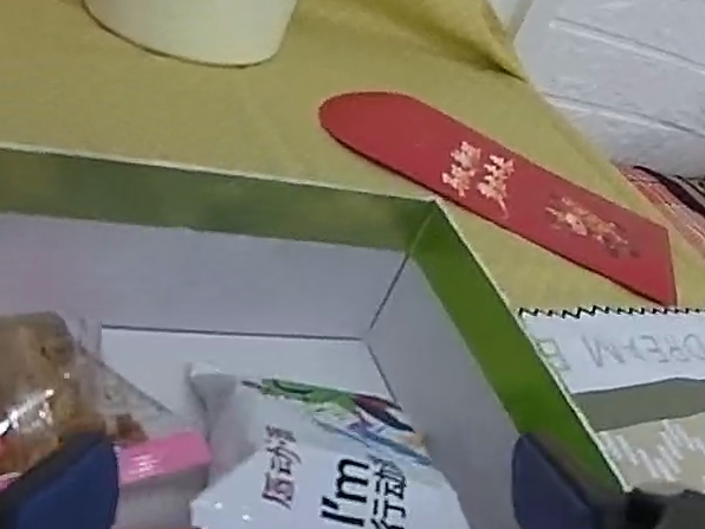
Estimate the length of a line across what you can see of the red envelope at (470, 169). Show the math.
Actual size: about 22.9 cm
Endpoints: (330, 98), (675, 274)
Apparent size = sqrt((675 - 330)^2 + (274 - 98)^2) = 387 px
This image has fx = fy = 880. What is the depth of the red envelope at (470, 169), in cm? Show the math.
Distance = focal length * actual size / apparent size = 880 * 22.9 / 387 = 52.1 cm
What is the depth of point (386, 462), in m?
0.232
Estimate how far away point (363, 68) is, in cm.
58.1
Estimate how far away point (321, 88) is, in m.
0.531
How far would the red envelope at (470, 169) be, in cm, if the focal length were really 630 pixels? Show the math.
Distance = focal length * actual size / apparent size = 630 * 22.9 / 387 = 37.3 cm
